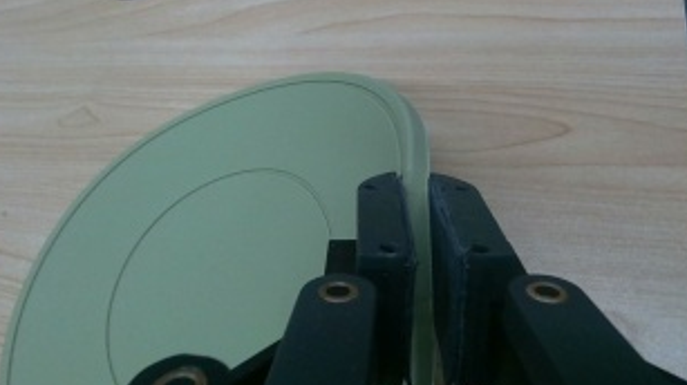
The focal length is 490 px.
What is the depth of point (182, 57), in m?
0.217
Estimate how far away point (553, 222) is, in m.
0.146
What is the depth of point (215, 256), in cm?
15.6
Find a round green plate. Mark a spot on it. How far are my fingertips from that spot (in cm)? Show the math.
Where the fingertips would meet: at (409, 211), depth ≈ 11.2 cm
Round green plate: at (177, 260), depth ≈ 16.1 cm
Forward = object depth − fingertip depth = 16.1 − 11.2 = 4.9 cm
Right of the fingertips ≈ -7.3 cm
Down from the fingertips ≈ 1.9 cm
Straight-line distance = √(forward² + right² + down²) = √(4.9² + (-7.3)² + 1.9²) = 9.0 cm
